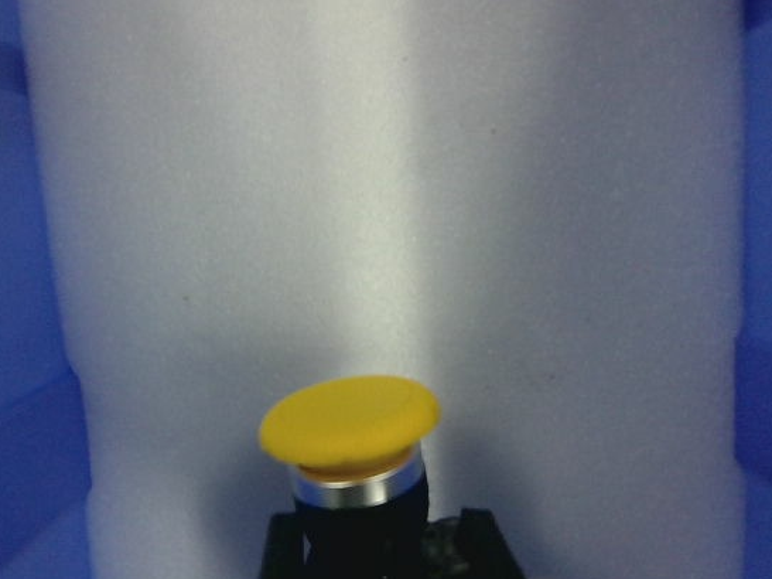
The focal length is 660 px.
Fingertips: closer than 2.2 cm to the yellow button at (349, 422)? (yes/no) No
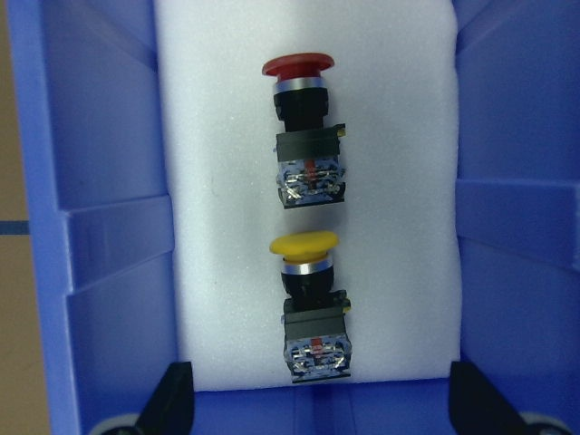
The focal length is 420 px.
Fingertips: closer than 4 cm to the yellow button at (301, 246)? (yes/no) No
